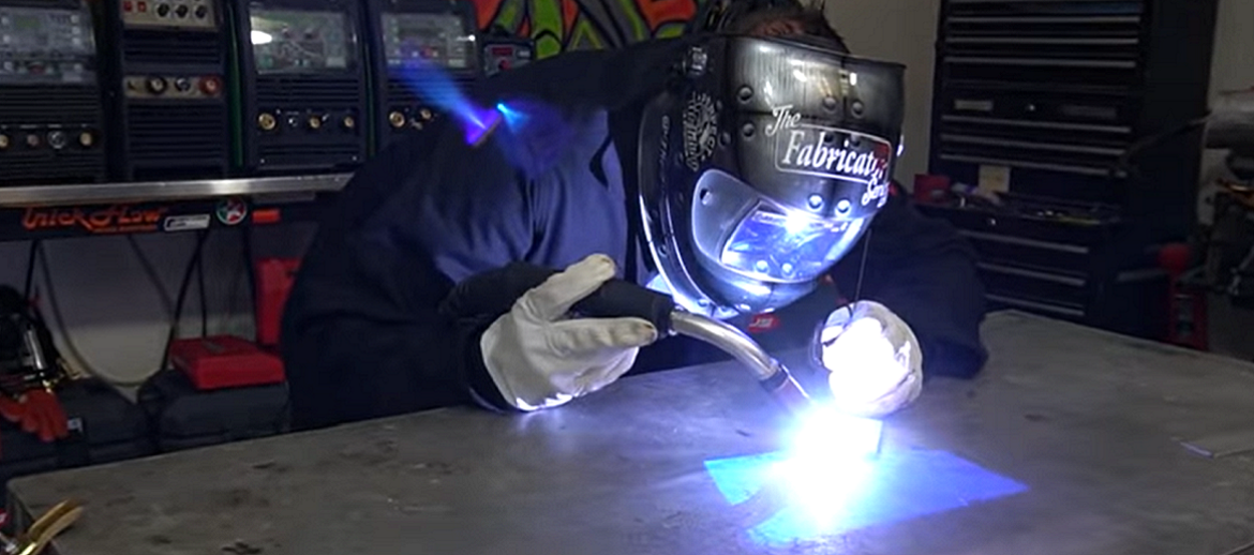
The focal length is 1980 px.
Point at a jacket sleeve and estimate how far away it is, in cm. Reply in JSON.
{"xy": [401, 283], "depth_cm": 201.4}
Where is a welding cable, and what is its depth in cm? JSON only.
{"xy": [182, 297], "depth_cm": 335.0}
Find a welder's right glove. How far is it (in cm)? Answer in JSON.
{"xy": [561, 341], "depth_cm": 184.0}
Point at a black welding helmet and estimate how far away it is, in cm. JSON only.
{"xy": [764, 168], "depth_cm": 185.0}
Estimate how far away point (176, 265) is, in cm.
333.0
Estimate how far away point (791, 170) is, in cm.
184.6
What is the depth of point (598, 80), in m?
2.142
